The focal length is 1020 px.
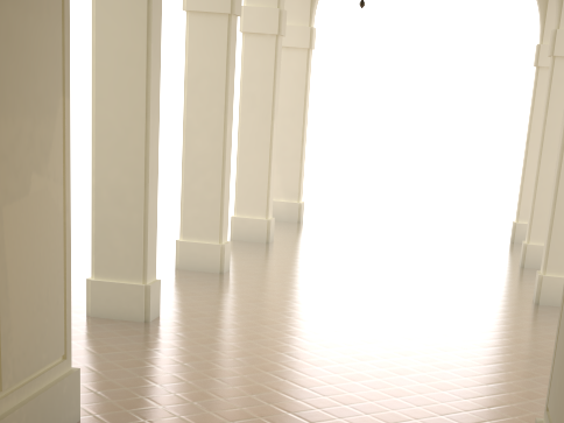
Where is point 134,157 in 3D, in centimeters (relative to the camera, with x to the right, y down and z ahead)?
(-159, -54, 1159)

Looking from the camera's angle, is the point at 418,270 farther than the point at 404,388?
Yes

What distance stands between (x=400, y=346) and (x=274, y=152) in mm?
8495

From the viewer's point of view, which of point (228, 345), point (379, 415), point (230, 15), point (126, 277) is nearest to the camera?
point (379, 415)

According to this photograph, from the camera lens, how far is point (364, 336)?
11776 millimetres

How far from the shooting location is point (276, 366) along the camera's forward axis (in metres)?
10.1

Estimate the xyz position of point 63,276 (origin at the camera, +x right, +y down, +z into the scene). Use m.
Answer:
(-1.60, 0.48, 7.66)

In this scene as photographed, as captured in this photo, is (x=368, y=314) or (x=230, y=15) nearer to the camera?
(x=368, y=314)

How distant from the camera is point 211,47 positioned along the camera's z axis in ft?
50.0

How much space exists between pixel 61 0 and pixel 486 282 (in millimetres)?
10458

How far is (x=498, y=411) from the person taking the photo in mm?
8962

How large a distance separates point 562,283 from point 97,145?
691 cm

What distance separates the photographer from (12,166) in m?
6.74

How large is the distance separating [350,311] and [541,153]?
6.72 meters

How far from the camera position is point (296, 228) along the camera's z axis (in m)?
21.8

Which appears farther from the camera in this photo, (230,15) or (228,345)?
(230,15)

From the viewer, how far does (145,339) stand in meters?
10.9

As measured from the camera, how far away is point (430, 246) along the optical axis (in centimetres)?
2056

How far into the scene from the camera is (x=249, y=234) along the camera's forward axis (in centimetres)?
1928

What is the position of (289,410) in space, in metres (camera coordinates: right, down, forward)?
(0.06, 1.66, 8.58)

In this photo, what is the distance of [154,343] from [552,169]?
32.6ft

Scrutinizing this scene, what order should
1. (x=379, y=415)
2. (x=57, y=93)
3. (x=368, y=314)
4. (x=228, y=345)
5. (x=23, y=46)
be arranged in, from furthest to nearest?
(x=368, y=314), (x=228, y=345), (x=379, y=415), (x=57, y=93), (x=23, y=46)

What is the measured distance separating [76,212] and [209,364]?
40.6ft
